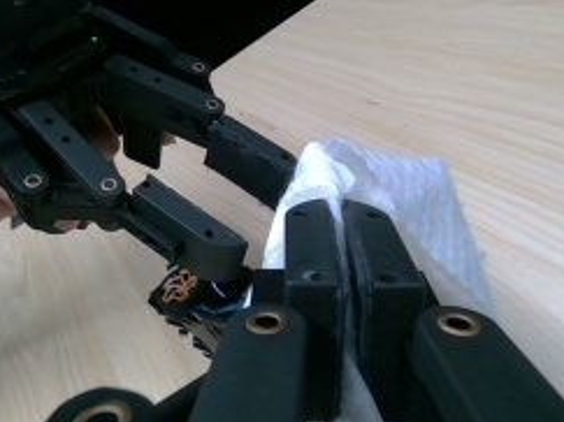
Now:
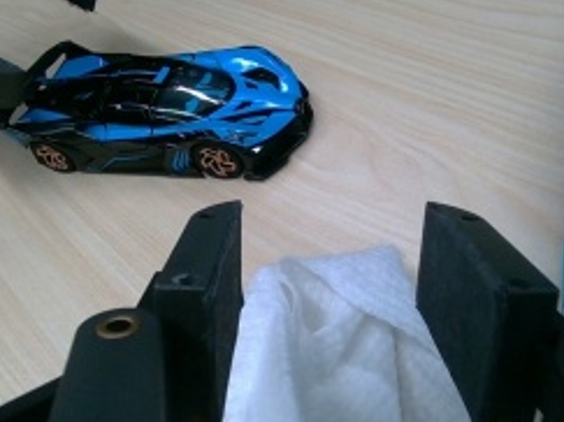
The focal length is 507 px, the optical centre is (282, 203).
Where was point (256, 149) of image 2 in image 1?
out of view
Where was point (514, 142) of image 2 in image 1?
out of view
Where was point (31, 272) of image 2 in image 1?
out of view
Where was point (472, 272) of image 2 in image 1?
on the gripper
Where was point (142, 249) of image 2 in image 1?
out of view
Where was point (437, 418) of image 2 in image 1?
out of view
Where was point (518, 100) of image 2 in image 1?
out of view
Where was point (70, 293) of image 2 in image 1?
out of view
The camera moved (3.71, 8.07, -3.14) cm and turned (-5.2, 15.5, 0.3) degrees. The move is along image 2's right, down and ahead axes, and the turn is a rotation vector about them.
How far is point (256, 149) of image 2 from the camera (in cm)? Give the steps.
Same point in image 1: out of view, so can't triangulate
Estimated depth ~ 21.0 cm
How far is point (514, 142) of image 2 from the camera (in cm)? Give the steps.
Same point in image 1: out of view, so can't triangulate
Estimated depth ~ 20.2 cm
